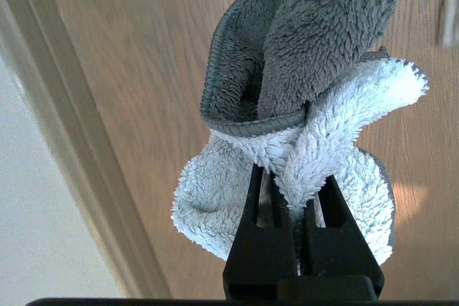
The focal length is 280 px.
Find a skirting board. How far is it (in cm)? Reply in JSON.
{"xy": [30, 33], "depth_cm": 27.0}
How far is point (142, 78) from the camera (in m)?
0.324
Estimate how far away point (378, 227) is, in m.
0.127
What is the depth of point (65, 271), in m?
0.313
